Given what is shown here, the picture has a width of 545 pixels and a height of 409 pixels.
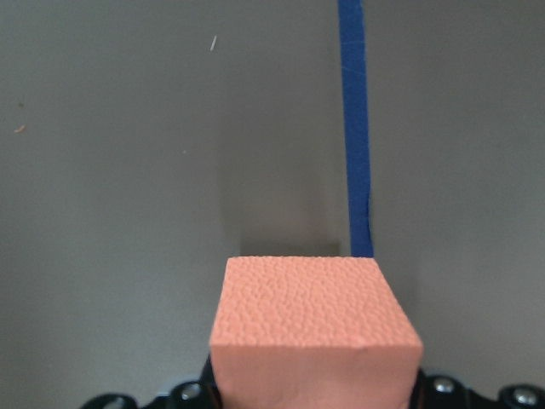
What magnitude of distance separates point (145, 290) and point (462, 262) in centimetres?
14.3

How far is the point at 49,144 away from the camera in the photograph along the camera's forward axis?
0.546 feet

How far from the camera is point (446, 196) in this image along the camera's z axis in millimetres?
170

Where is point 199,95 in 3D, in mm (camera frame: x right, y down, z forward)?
(-30, -45, 162)

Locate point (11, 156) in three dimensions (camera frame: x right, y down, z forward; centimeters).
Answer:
(-11.1, -2.1, 16.7)

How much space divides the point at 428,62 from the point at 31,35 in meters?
0.161

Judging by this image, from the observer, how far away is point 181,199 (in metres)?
0.171

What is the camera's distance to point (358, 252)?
0.175 m

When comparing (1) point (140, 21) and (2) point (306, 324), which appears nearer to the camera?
(2) point (306, 324)

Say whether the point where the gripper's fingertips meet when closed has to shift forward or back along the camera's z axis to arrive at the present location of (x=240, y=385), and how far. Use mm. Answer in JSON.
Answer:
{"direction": "back", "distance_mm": 47}

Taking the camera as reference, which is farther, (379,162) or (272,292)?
(379,162)

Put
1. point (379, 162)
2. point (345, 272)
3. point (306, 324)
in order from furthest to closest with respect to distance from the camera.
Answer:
1. point (379, 162)
2. point (345, 272)
3. point (306, 324)

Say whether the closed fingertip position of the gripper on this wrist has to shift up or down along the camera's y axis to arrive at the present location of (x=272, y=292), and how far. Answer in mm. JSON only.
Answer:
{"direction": "up", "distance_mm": 30}

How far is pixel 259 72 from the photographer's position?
0.527 feet

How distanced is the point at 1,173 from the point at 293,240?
0.129 meters

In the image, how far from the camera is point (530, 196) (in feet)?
0.557

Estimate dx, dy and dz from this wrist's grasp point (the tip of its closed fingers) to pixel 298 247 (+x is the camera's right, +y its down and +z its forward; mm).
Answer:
(-1, -39, 14)

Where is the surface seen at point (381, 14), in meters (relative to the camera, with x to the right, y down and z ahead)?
(0.043, -0.076, 0.156)

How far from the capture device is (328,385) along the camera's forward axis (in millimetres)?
109

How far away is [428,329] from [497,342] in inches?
1.31

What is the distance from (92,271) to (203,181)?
6.5 centimetres

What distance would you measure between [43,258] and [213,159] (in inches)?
3.48

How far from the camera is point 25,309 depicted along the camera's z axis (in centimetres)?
18.0

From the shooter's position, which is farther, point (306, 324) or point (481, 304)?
point (481, 304)

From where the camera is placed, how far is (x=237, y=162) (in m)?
0.167

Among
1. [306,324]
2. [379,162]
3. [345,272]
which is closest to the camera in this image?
[306,324]

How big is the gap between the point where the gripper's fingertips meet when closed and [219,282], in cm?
4.7
